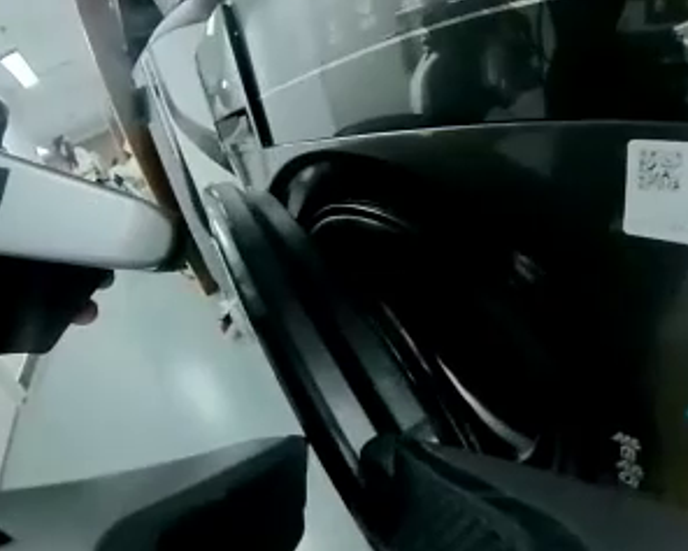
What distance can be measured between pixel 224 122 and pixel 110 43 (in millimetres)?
1563

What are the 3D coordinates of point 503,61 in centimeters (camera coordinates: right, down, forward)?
(5.6, -7.6, 10.6)

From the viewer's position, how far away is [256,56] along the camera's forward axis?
0.805ft

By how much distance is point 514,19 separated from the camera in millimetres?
95

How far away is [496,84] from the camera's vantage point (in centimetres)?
11.3

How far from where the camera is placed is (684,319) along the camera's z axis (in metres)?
0.092

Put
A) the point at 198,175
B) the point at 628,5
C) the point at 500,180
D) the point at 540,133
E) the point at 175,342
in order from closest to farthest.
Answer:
1. the point at 628,5
2. the point at 540,133
3. the point at 500,180
4. the point at 198,175
5. the point at 175,342

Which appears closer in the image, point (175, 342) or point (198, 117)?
point (198, 117)

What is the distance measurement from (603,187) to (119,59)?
1.923m

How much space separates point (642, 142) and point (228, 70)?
328 millimetres

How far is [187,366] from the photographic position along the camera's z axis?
150.4 centimetres

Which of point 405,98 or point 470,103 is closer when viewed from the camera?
point 470,103

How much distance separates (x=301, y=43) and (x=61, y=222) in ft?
0.559

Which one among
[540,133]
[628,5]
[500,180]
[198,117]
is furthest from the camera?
[198,117]

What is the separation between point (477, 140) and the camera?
0.434 ft

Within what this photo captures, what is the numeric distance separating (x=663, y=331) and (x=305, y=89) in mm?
231

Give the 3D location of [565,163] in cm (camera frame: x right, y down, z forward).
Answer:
(7.8, -3.9, 10.7)

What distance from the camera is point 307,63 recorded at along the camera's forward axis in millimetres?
198

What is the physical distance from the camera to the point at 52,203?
97 mm

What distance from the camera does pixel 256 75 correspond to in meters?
0.258

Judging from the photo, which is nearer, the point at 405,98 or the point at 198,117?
the point at 405,98

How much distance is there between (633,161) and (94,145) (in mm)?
6845

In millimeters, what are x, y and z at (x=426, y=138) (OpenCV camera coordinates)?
(38, -63, 153)
